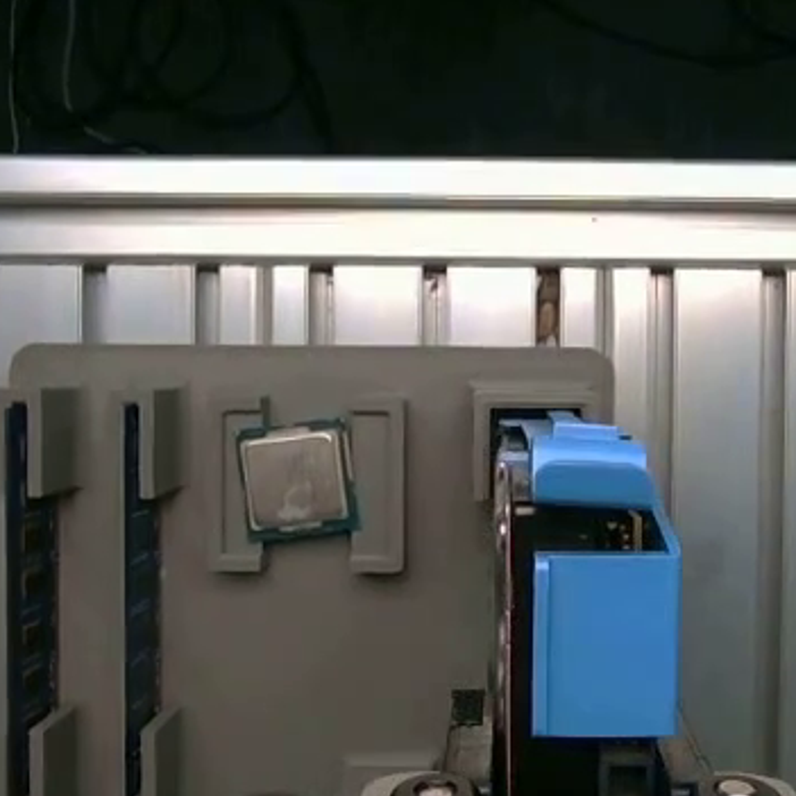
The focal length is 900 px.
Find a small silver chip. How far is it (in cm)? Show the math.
Pixel: (295, 468)
Edge pixels: (243, 486), (349, 474)
Size in the image = √((349 - 243)² + (486 - 474)²) = 107 px
Actual size ≈ 3.5 cm
Depth = focal length · actual size / size in the image = 900 · 3.5 / 107 = 29.4 cm
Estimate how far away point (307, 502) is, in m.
0.296
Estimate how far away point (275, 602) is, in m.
0.308
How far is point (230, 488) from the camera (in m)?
0.300
